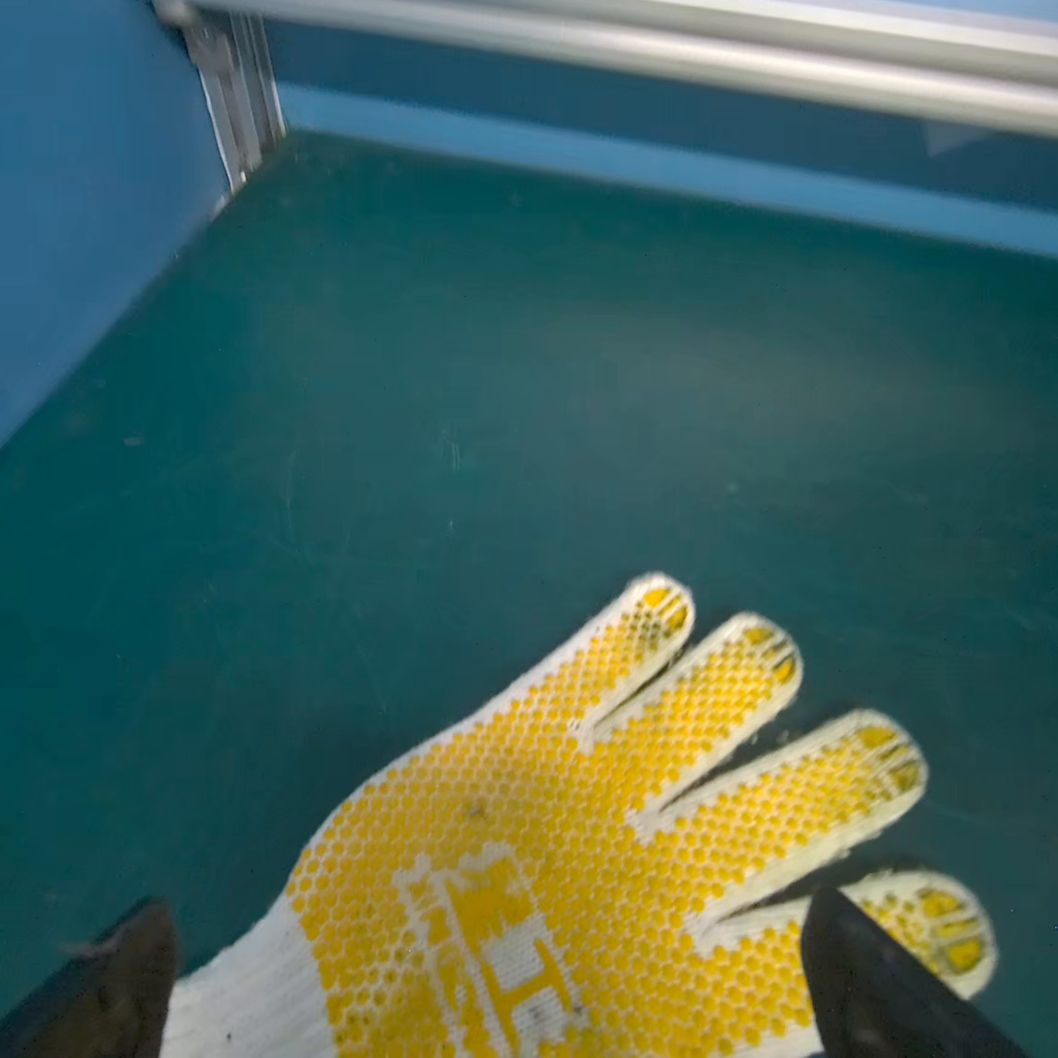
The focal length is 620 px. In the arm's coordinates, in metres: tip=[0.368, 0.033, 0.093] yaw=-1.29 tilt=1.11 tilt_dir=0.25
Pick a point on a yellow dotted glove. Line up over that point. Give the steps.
Yellow dotted glove: at (516, 905)
Spot straight below the gripper: (475, 960)
Gap right in the picture ≈ 0.010 m
Gap up in the picture ≈ 0.011 m
Picture right, in the arm's axes = (cos(yaw), sin(yaw)) = (cos(-1.29), sin(-1.29)) = (0.277, -0.961)
Picture up, in the arm's axes = (-sin(yaw), cos(yaw)) = (0.961, 0.277)
Move = gap right × picture right + gap up × picture up = 0.010 × (0.277, -0.961) + 0.011 × (0.961, 0.277) = (0.013, -0.007) m
New position = tip + move = (0.368, 0.033) + (0.013, -0.007) = (0.381, 0.026) m
Distance to move = √(0.013² + (-0.007)²) = 0.015 m
Lined up before the move (within 0.02 m)? 0.015 < 0.02, so yes
